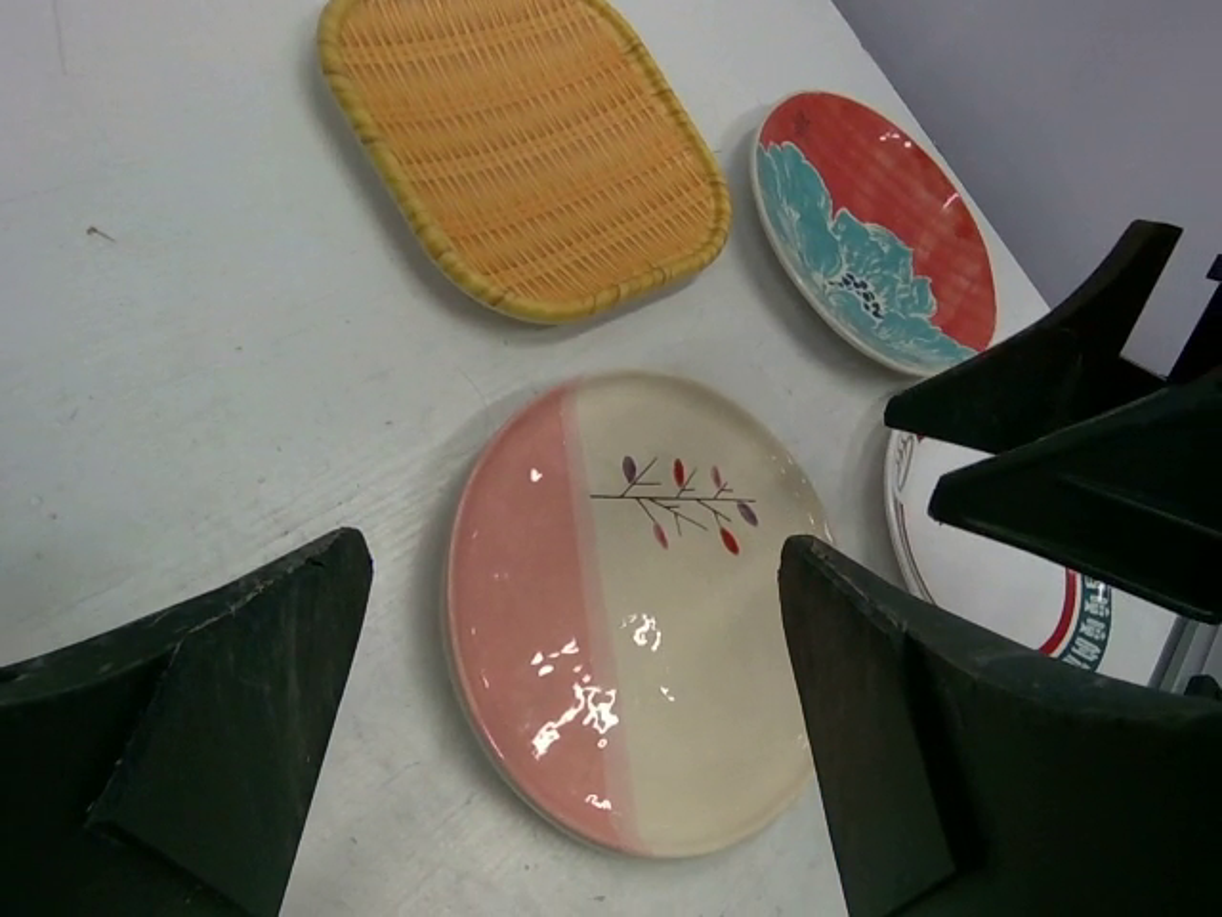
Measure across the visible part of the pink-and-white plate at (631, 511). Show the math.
Real span ≈ 20.6 cm
Edges: (620, 851), (646, 374)
Span in pixels = √((646 − 620)² + (851 − 374)²) = 478 px
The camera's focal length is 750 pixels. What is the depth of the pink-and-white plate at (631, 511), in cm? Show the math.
Depth = focal length × real span / span in pixels = 750 × 20.6 / 478 = 32.3 cm
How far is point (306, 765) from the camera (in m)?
0.122
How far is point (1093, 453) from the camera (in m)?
0.213
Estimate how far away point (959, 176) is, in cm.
66.0
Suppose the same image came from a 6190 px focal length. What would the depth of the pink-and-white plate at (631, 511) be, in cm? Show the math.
Depth = focal length × real span / span in pixels = 6190 × 20.6 / 478 = 266.8 cm
